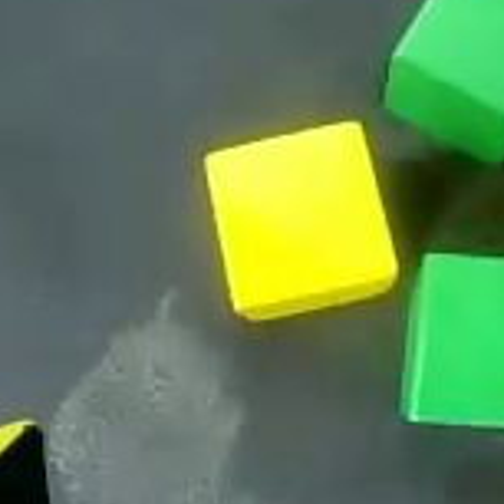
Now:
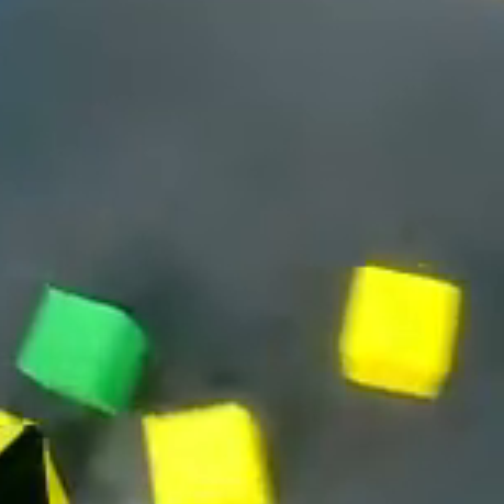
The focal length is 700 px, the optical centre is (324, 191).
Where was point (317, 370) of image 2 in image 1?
out of view
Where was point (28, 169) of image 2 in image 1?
out of view
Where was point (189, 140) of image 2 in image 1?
out of view
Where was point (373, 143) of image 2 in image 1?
out of view
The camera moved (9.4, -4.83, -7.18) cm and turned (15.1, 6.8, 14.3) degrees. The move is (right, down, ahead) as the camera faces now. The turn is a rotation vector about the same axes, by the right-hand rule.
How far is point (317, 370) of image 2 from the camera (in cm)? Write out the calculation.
In image 1: out of view, so can't triangulate
Depth ≈ 23.2 cm
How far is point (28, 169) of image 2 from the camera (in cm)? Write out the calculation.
In image 1: out of view, so can't triangulate
Depth ≈ 27.8 cm
